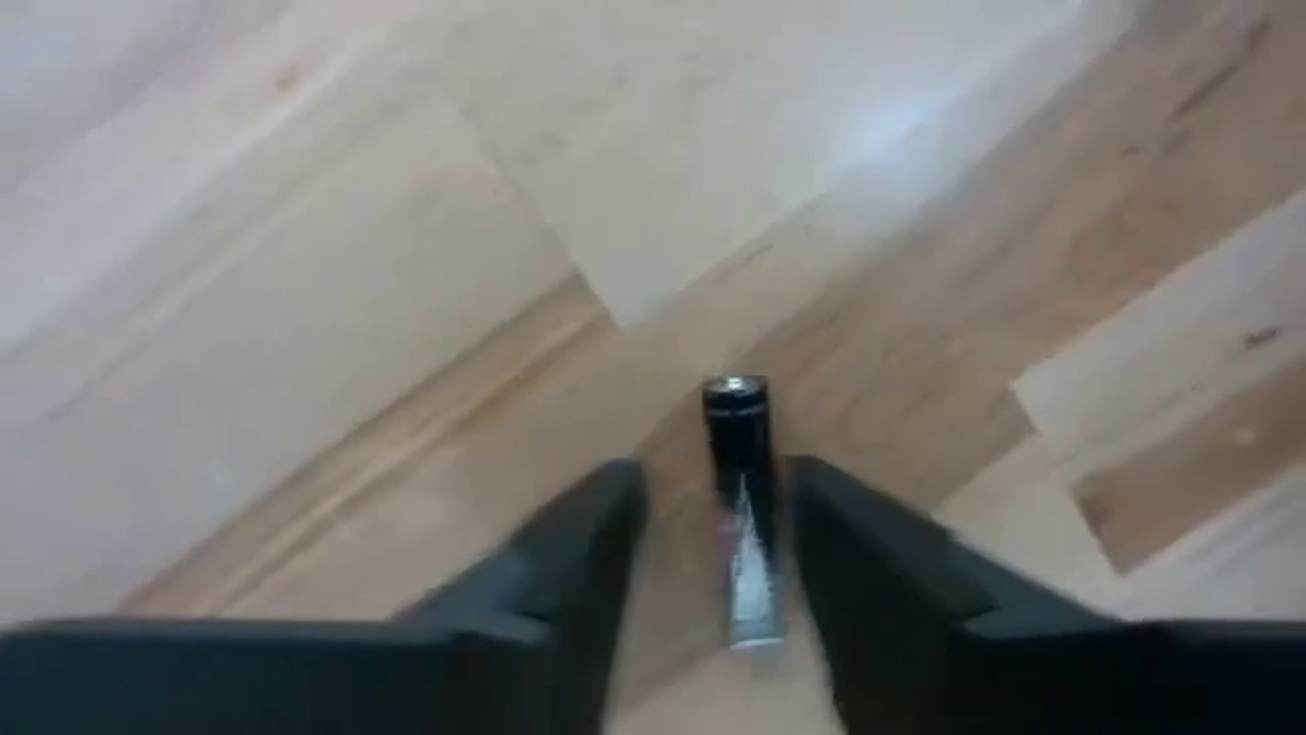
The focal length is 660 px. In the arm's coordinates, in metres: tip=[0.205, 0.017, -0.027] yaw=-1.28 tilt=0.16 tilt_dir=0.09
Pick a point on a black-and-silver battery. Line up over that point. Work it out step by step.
Black-and-silver battery: pixel (739, 491)
Spot straight below the gripper: (718, 488)
Error right in the image ≈ 0.001 m
Error up in the image ≈ 0.004 m
Image right, in the arm's axes = (cos(yaw), sin(yaw)) = (cos(-1.28), sin(-1.28)) = (0.287, -0.958)
Image up, in the arm's axes = (-sin(yaw), cos(yaw)) = (0.958, 0.287)
Move = error right · image right + error up · image up = 0.001 · (0.287, -0.958) + 0.004 · (0.958, 0.287) = (0.004, 0.000) m
Target = tip + move = (0.205, 0.017) + (0.004, 0.000) = (0.209, 0.017) m
Distance to move = √(0.004² + 0.000²) = 0.004 m
Lined up already (within 0.02 m)? 0.004 < 0.02, so yes
